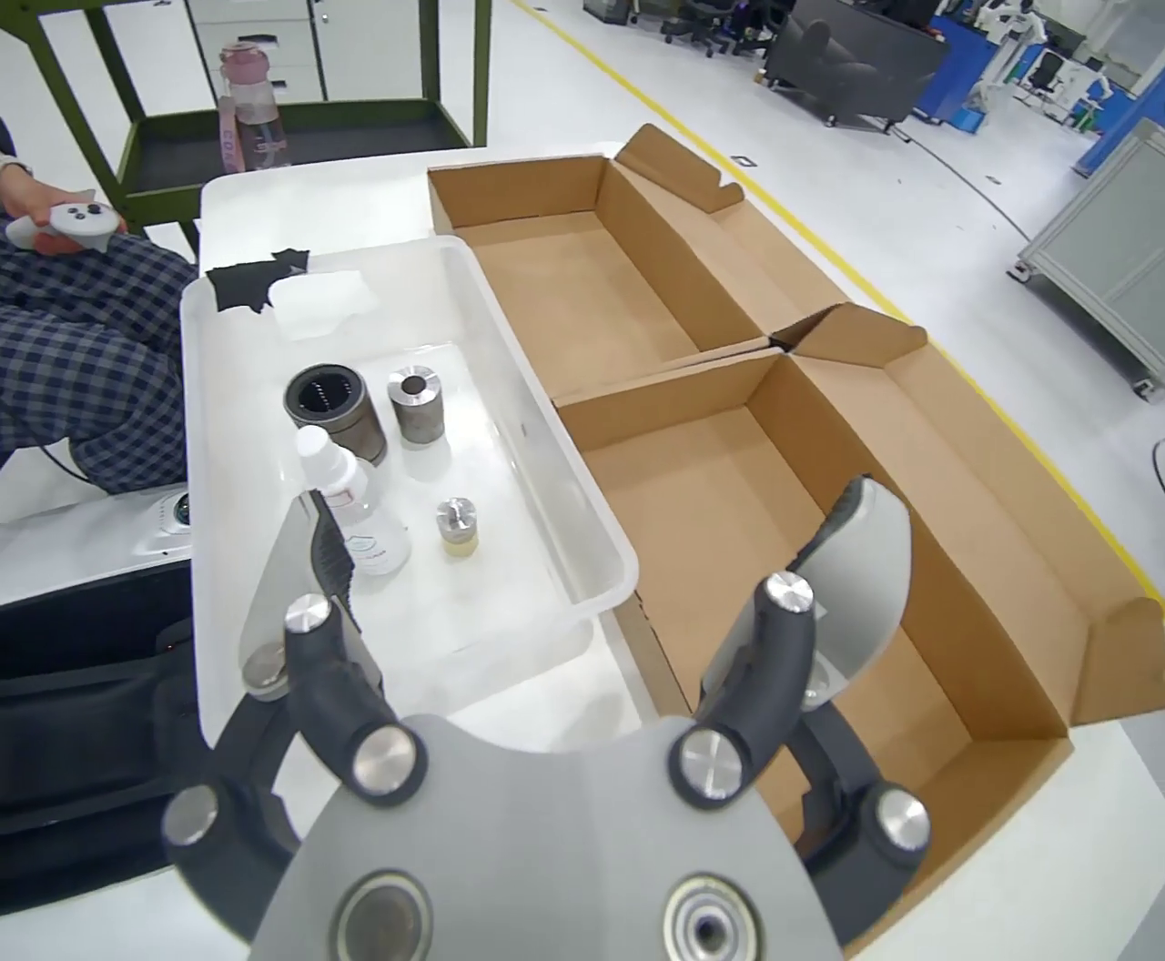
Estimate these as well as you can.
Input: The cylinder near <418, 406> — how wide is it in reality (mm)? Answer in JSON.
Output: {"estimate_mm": 36}
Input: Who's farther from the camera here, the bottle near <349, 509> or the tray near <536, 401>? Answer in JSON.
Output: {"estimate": "tray"}
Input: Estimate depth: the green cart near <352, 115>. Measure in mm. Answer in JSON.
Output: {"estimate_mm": 965}
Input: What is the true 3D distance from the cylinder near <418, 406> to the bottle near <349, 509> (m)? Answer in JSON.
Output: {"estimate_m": 0.109}
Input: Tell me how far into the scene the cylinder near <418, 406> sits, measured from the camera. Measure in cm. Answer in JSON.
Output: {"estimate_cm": 31.2}
